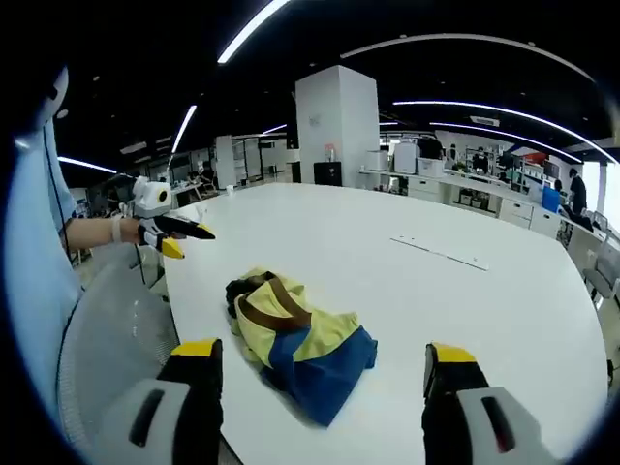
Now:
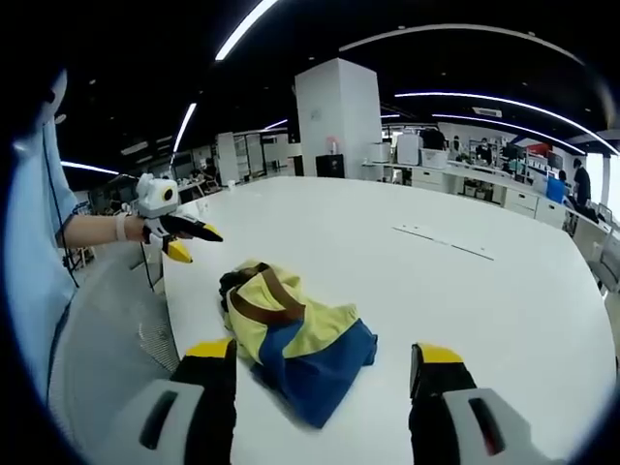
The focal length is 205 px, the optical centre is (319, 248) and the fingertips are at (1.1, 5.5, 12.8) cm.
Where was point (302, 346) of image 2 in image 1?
[309, 350]
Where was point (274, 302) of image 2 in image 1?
[282, 310]
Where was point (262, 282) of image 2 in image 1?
[269, 290]
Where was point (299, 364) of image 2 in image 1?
[306, 367]
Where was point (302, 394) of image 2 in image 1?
[310, 396]
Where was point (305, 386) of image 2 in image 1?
[312, 387]
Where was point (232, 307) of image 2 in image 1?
[240, 314]
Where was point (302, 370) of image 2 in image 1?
[309, 373]
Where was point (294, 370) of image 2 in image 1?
[301, 373]
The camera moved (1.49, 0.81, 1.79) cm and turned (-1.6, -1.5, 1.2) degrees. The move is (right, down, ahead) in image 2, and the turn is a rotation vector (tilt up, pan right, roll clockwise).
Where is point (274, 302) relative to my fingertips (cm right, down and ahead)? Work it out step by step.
In image 1: (282, 310)
Lens distortion: small
Corrected for the turn = (282, 310) rotated by (1.6, 1.5, -1.2) degrees = (289, 304)
Shift in x = 289 - 274 = 15 px
Pixels from centre = 289 - 319 = -30 px
Depth = (focal length * move right - pixels from centre * move ahead) / shift = (205 * 1.49 - (-30) * 1.79) / 15 = (305.45 - (-53.7)) / 15 = 359.15 / 15 = 23.9 cm
Right of the camera ≈ -5.5 cm
Down from the camera ≈ 6.7 cm
From the fingertips = (right, down, depth) - fingertips = (-5.5, 6.7, 23.9) - (1.1, 5.5, 12.8) = (-6.6, 1.2, 11.1) cm
Would closing now pinch that exact spot? no
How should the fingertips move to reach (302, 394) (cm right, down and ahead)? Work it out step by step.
In image 1: (310, 396)
Lens distortion: too large to triangulate
Depth by eye ≈ 16.1 cm
Right of the camera ≈ -1.6 cm
Down from the camera ≈ 14.2 cm
From the fingertips = (right, down, depth) - fingertips = (-1.6, 14.2, 16.1) - (1.1, 5.5, 12.8) = (-2.7, 8.7, 3.3) cm
Would closing now pinch that exact spot? no
